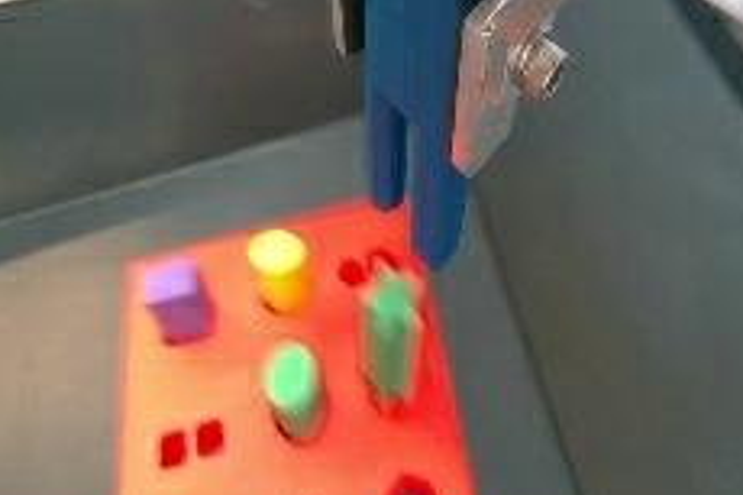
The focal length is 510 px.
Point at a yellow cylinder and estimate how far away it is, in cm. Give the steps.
Pixel: (279, 260)
Edges: (258, 274), (306, 269)
Span in the image = √((306 - 258)² + (274 - 269)²) = 48 px
Actual span ≈ 3.4 cm
Distance from the camera = focal length × actual span / span in the image = 510 × 3.4 / 48 = 36.1 cm
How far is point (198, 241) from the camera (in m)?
0.469
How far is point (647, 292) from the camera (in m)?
0.365
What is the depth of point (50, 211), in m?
0.480
